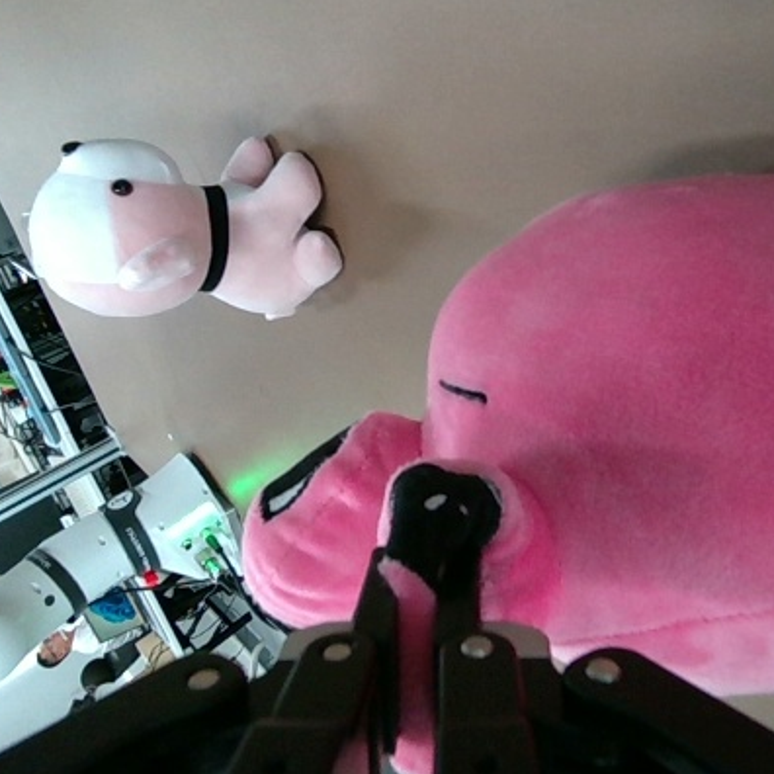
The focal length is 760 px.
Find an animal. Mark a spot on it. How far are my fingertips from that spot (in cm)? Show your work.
Where the fingertips would meet: pixel (426, 587), depth ≈ 16.4 cm
Animal: pixel (169, 231), depth ≈ 45.2 cm
Forward = object depth - fingertip depth = 45.2 - 16.4 = 28.8 cm
Right of the fingertips ≈ -17.3 cm
Down from the fingertips ≈ -10.8 cm
Straight-line distance = √(forward² + right² + down²) = √(28.8² + (-17.3)² + (-10.8)²) = 35.3 cm
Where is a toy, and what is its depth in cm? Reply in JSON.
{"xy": [765, 427], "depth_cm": 17.1}
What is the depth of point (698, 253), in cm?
19.6
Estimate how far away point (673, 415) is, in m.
0.18
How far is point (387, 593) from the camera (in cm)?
13.7
